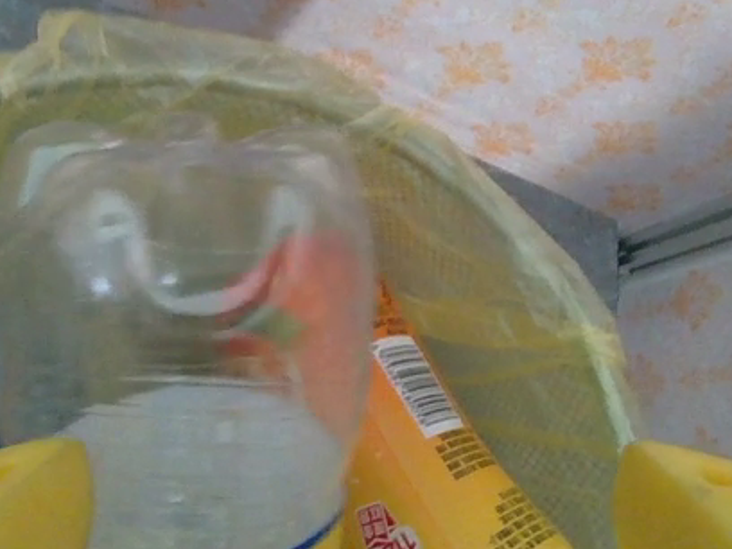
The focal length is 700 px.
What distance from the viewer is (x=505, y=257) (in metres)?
0.22

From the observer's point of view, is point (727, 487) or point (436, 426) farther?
point (436, 426)

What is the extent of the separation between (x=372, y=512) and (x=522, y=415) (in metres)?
0.07

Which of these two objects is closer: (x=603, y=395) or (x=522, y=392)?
(x=603, y=395)

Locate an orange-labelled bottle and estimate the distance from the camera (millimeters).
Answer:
(444,503), 188 millimeters

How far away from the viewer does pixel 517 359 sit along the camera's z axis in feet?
0.77

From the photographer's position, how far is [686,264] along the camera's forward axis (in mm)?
649

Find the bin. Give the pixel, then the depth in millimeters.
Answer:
(488, 252), 220 millimeters

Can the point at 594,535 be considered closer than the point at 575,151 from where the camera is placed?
Yes

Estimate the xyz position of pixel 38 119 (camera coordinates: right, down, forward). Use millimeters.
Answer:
(-80, -38, 166)

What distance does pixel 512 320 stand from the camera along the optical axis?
0.751 feet

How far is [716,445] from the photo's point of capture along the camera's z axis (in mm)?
577

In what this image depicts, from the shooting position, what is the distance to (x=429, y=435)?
201mm

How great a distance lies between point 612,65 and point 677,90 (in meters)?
0.05

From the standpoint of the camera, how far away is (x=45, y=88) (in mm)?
160

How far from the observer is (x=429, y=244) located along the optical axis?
231 millimetres

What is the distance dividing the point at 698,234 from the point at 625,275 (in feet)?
0.30

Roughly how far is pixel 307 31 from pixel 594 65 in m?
0.20

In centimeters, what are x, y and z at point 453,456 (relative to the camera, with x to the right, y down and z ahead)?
(2.4, 5.0, 19.8)

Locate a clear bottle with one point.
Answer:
(192,305)
